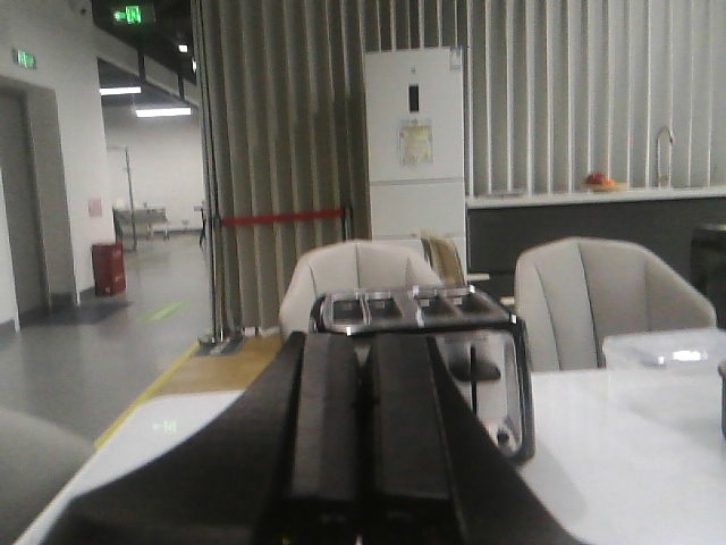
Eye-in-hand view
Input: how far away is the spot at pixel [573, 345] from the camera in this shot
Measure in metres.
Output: 1.381 m
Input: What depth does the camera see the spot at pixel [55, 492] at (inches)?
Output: 26.8 in
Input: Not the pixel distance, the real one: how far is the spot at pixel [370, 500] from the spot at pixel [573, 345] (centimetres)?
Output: 142.3 cm
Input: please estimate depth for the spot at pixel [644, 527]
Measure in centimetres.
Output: 53.0 cm
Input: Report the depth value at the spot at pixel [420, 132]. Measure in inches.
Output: 128.3 in
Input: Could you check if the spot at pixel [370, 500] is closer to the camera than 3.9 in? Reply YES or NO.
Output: YES
